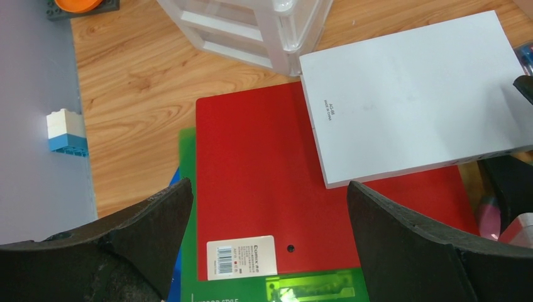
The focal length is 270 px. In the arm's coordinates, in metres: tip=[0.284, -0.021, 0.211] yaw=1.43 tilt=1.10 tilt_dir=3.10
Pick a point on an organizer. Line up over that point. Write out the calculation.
Organizer: pixel (261, 33)
Going straight down, the gripper lands at: (297, 198)
Gap right in the picture ≈ -0.029 m
Gap up in the picture ≈ 0.167 m
Picture right, in the arm's axes = (cos(yaw), sin(yaw)) = (cos(1.43), sin(1.43)) = (0.140, 0.990)
Picture up, in the arm's axes = (-sin(yaw), cos(yaw)) = (-0.990, 0.140)
Move = gap right × picture right + gap up × picture up = -0.029 × (0.140, 0.990) + 0.167 × (-0.990, 0.140) = (-0.169, -0.005) m
Target = tip + move = (0.284, -0.021) + (-0.169, -0.005) = (0.115, -0.026) m
Distance to move = √((-0.169)² + (-0.005)²) = 0.169 m
Lined up already (within 0.02 m)? 0.169 ≥ 0.02, so no
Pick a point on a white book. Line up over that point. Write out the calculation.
White book: pixel (418, 108)
Going straight down, the gripper lands at: (297, 198)
Gap right in the picture ≈ 0.130 m
Gap up in the picture ≈ 0.091 m
Picture right, in the arm's axes = (cos(yaw), sin(yaw)) = (cos(1.43), sin(1.43)) = (0.140, 0.990)
Picture up, in the arm's axes = (-sin(yaw), cos(yaw)) = (-0.990, 0.140)
Move = gap right × picture right + gap up × picture up = 0.130 × (0.140, 0.990) + 0.091 × (-0.990, 0.140) = (-0.072, 0.141) m
Target = tip + move = (0.284, -0.021) + (-0.072, 0.141) = (0.212, 0.120) m
Distance to move = √((-0.072)² + 0.141²) = 0.158 m
Lined up already (within 0.02 m)? 0.158 ≥ 0.02, so no
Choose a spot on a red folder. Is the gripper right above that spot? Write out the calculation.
Red folder: pixel (265, 197)
Going straight down, the gripper lands at: (297, 198)
Gap right in the picture ≈ -0.038 m
Gap up in the picture ≈ 0.001 m
Picture right, in the arm's axes = (cos(yaw), sin(yaw)) = (cos(1.43), sin(1.43)) = (0.140, 0.990)
Picture up, in the arm's axes = (-sin(yaw), cos(yaw)) = (-0.990, 0.140)
Move = gap right × picture right + gap up × picture up = -0.038 × (0.140, 0.990) + 0.001 × (-0.990, 0.140) = (-0.006, -0.037) m
Target = tip + move = (0.284, -0.021) + (-0.006, -0.037) = (0.278, -0.058) m
Distance to move = √((-0.006)² + (-0.037)²) = 0.037 m
Lined up (within 0.02 m)? 0.037 ≥ 0.02, so no
